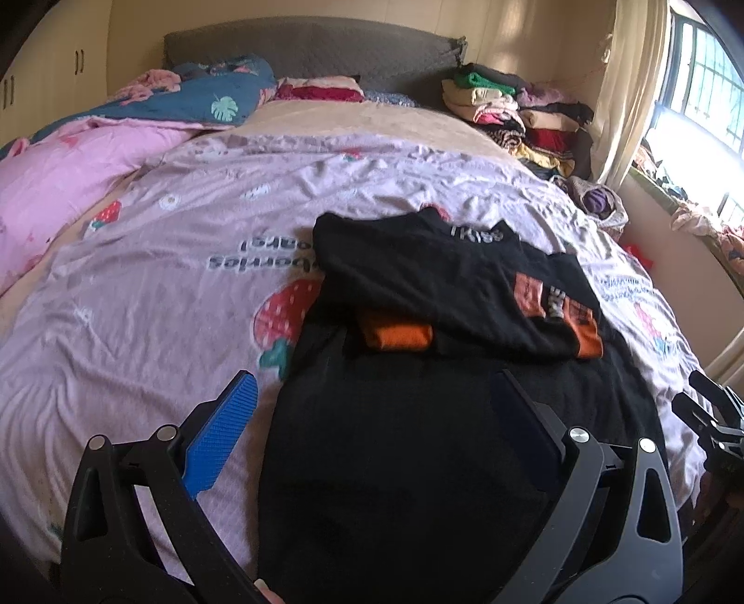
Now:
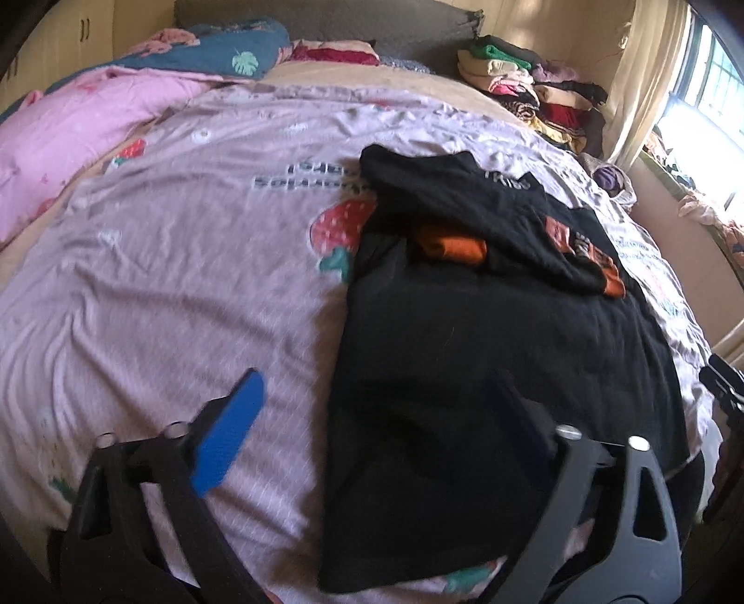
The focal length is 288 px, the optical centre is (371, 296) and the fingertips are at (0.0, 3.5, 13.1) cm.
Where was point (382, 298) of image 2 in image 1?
[311, 404]
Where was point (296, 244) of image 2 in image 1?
[240, 336]
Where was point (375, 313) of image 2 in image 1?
[302, 422]
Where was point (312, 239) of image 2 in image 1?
[256, 330]
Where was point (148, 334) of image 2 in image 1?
[115, 420]
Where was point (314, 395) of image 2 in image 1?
[246, 490]
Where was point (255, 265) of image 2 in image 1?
[202, 358]
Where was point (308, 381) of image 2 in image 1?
[241, 477]
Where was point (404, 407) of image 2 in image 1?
[337, 510]
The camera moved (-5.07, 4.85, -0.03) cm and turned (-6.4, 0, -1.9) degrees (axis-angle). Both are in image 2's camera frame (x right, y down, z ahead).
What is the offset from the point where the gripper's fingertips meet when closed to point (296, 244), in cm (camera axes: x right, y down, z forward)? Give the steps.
Same point in image 1: (240, 336)
Lens distortion: too large to triangulate
Depth by eye ≈ 23.0 cm
Right of the camera ≈ -6.2 cm
Down from the camera ≈ -4.3 cm
Offset = (right, down, depth) - fingertips = (-6.2, -4.3, 23.0) - (0.0, 3.5, 13.1) = (-6.2, -7.8, 9.9) cm
Between the fingers? no
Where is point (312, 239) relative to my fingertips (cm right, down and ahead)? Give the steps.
Same point in image 1: (256, 330)
Lens distortion: too large to triangulate
Depth by eye ≈ 23.7 cm
Right of the camera ≈ -5.0 cm
Down from the camera ≈ -4.9 cm
Offset = (right, down, depth) - fingertips = (-5.0, -4.9, 23.7) - (0.0, 3.5, 13.1) = (-5.0, -8.4, 10.6) cm
Between the fingers? no
